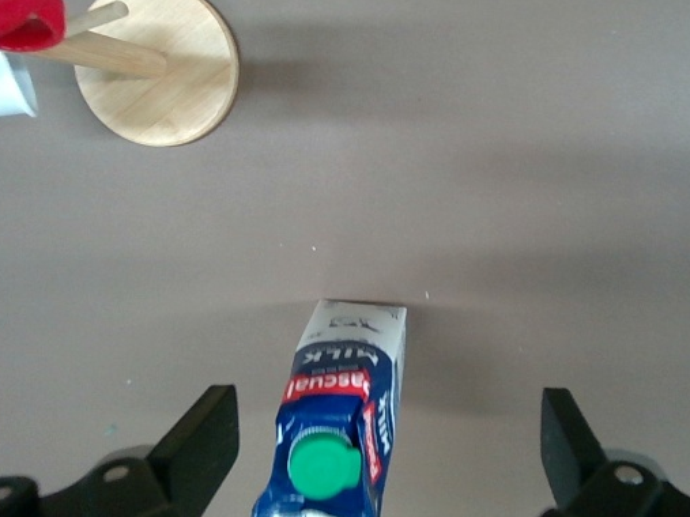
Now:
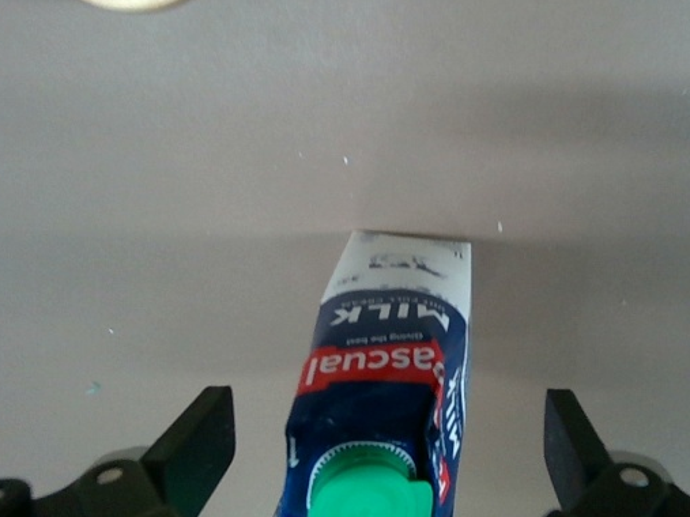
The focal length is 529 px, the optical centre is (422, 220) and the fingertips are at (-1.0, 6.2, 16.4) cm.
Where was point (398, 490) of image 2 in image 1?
[340, 455]
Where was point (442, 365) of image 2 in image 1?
[369, 384]
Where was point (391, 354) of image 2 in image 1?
[338, 378]
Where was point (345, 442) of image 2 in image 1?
[310, 428]
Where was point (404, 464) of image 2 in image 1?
[344, 440]
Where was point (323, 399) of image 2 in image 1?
[297, 405]
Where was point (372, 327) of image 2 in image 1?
[328, 363]
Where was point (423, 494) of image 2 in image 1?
[355, 457]
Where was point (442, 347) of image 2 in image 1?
[371, 374]
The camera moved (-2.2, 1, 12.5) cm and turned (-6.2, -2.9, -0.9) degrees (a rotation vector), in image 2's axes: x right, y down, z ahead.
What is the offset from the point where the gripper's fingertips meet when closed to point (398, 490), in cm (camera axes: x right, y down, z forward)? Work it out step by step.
In image 1: (340, 455)
Lens distortion: small
With the camera's turn undone = (340, 455) rotated by (6.2, 2.9, 0.9) degrees = (367, 387)
Shift in y = 387 - 490 = -103 px
Pixels from centre = 387 - 220 = 167 px
Depth = (focal length * move down - pixels from centre * move ahead) / shift = (529 * 1 - 167 * 12.5) / (-103) = (529 - 2087.5) / (-103) = -1558.5 / (-103) = 15.1 cm
Right of the camera = (x - centre x) * depth / focal length = (398 - 422) * 15.1 / 529 = -0.7 cm
Down from the camera = (y - centre y) * depth / focal length = (490 - 220) * 15.1 / 529 = 7.7 cm
From the fingertips = (right, down, depth) - fingertips = (-0.7, 7.7, 15.1) - (-1.0, 6.2, 16.4) = (0.3, 1.5, -1.3) cm
Would closing now pinch that exact spot? maybe
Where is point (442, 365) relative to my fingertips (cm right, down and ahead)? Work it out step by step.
In image 1: (369, 384)
Lens distortion: small
With the camera's turn undone = (369, 384) rotated by (6.2, 2.9, 0.9) degrees = (395, 322)
Shift in x = 395 - 442 = -47 px
Pixels from centre = 395 - 422 = -27 px
Depth = (focal length * move right - pixels from centre * move ahead) / shift = (529 * (-2.2) - (-27) * 12.5) / (-47) = (-1163.8 - (-337.5)) / (-47) = -826.3 / (-47) = 17.6 cm
Right of the camera = (x - centre x) * depth / focal length = (442 - 422) * 17.6 / 529 = 0.7 cm
Down from the camera = (y - centre y) * depth / focal length = (365 - 220) * 17.6 / 529 = 4.8 cm
From the fingertips = (right, down, depth) - fingertips = (0.7, 4.8, 17.6) - (-1.0, 6.2, 16.4) = (1.7, -1.4, 1.2) cm
Would closing now pinch that exact spot? maybe
